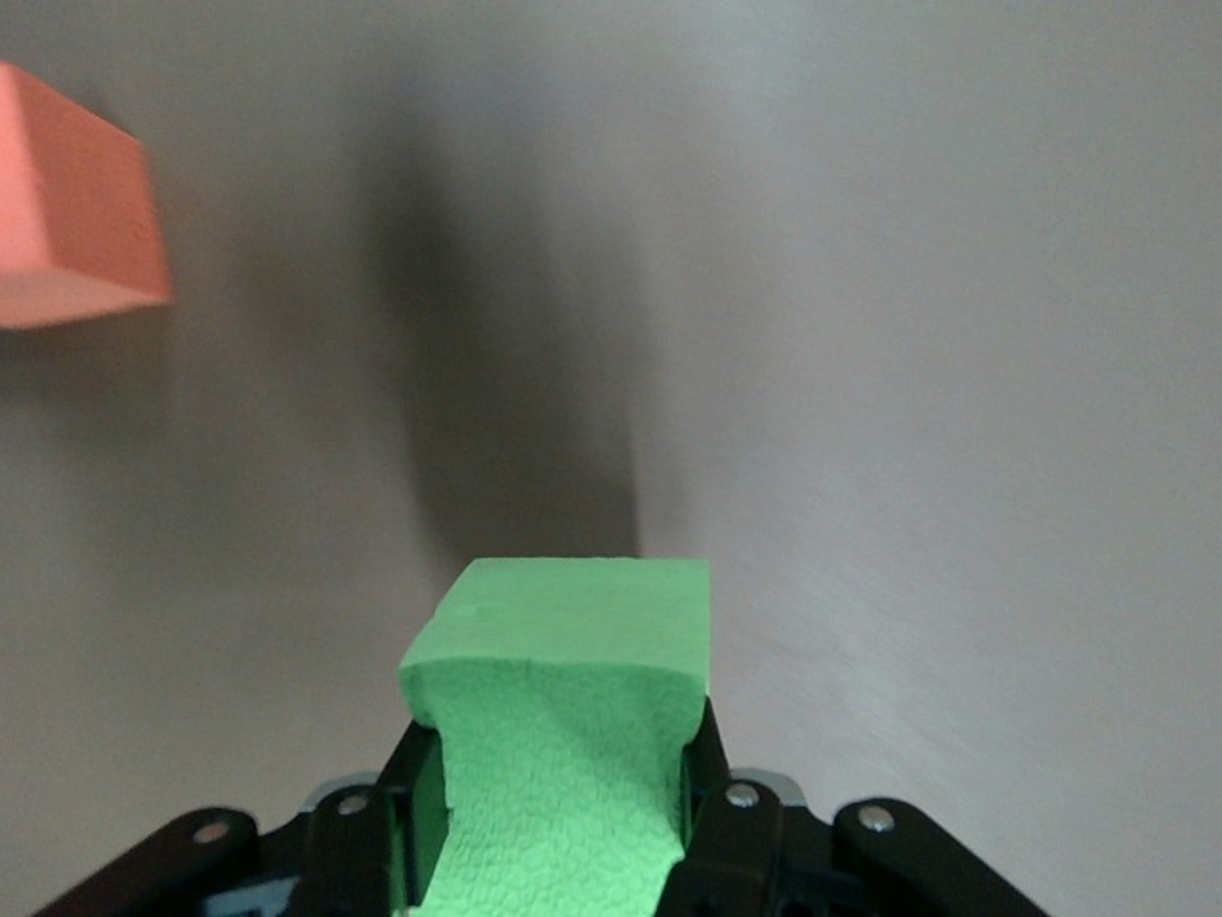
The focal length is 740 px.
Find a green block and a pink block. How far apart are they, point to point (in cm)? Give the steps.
Green block: at (558, 673), depth ≈ 13.4 cm
Pink block: at (83, 253), depth ≈ 22.7 cm
Offset in the image plane ≈ 18.6 cm
Depth offset = 22.7 − 13.4 = 9.3 cm
Straight-line distance = √(offset in the image plane² + depth offset²) = √(18.6² + 9.3²) = 20.8 cm
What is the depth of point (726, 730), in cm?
26.1
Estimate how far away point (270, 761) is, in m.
0.276
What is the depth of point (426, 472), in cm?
26.3
